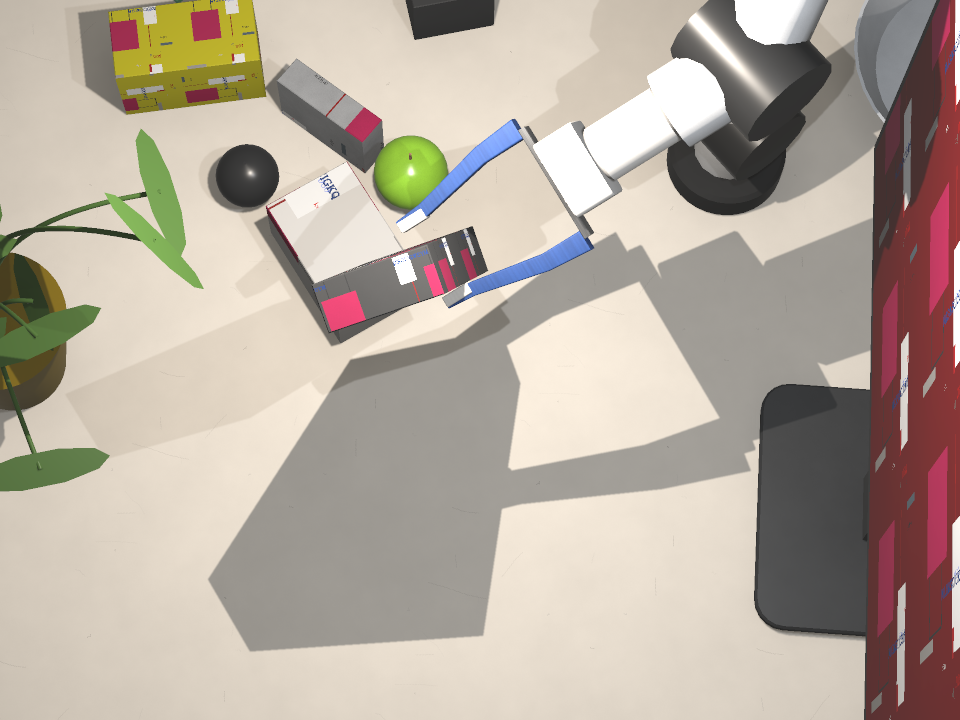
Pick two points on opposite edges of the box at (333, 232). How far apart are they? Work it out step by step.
True size ~ 9.1 cm
Endpoints: (289, 261), (375, 207)
Size in pixels = sqrt((375 - 289)**2 + (261 - 207)**2) = 102 px
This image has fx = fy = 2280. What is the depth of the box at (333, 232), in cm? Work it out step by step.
Distance = focal length * true size / size in pixels = 2280 * 9.1 / 102 = 203.4 cm
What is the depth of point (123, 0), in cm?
213.3
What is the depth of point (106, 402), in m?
2.01
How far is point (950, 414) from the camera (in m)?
1.56
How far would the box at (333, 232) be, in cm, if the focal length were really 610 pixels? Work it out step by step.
Distance = focal length * true size / size in pixels = 610 * 9.1 / 102 = 54.4 cm
